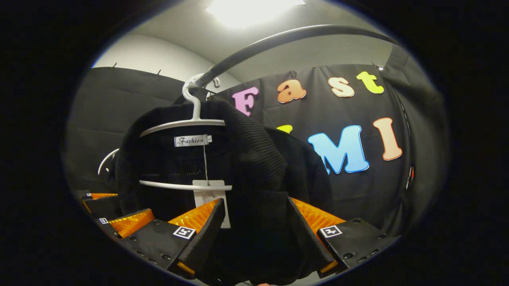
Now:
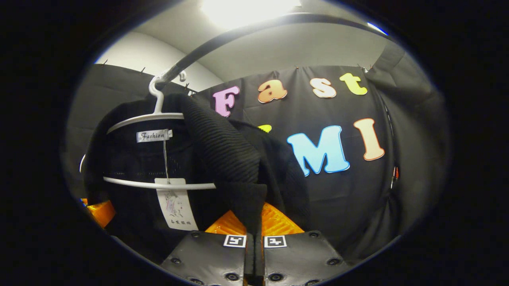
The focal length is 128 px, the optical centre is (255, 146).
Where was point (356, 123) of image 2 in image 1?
[375, 123]
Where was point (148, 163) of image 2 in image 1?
[186, 166]
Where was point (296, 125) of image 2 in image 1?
[316, 125]
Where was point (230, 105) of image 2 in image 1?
[250, 106]
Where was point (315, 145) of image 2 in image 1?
[336, 145]
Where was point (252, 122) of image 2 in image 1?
[274, 123]
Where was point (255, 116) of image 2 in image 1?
[276, 116]
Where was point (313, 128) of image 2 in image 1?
[333, 128]
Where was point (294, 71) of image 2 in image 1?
[311, 71]
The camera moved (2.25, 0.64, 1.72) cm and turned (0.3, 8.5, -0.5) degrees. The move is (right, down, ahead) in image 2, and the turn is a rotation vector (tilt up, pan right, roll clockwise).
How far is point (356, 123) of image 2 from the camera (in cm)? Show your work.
Match in image 1: (375, 123)
Lens distortion: too large to triangulate
Depth: about 60.3 cm
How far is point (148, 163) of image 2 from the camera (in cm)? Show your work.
Match in image 1: (186, 166)
Lens distortion: too large to triangulate
Depth: about 12.3 cm
